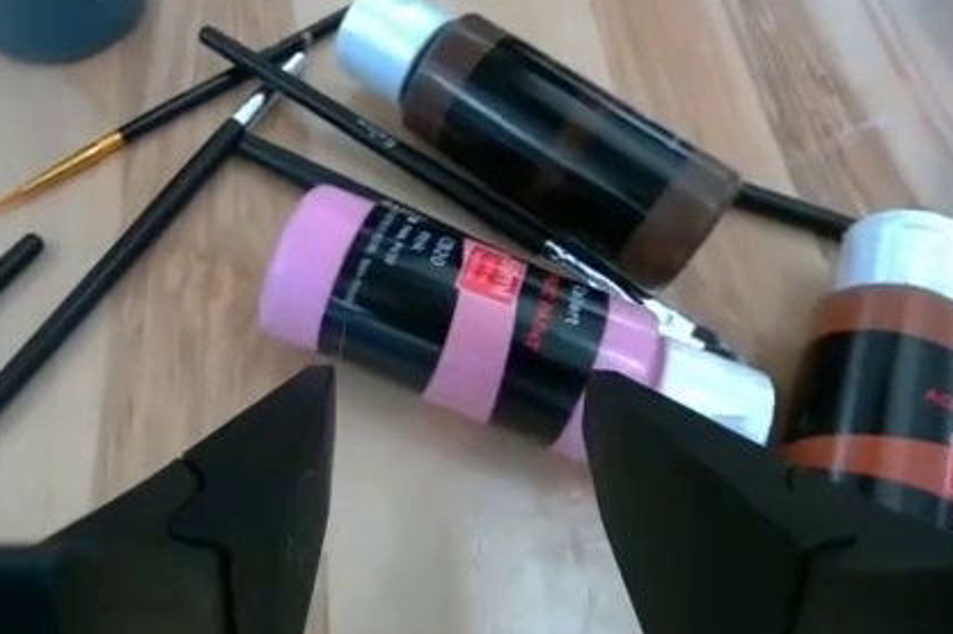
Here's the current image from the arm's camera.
Suppose the thin dark paintbrush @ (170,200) is slid to the left in the camera's view while the gripper stays still. Relative to the gripper, is the thin dark paintbrush moving toward it or away from it?
Answer:
away from it
If I'm looking into the lens and want the thin dark paintbrush moved next to the pink-capped bottle @ (395,294), do I move it to my right or left?
Answer:
left
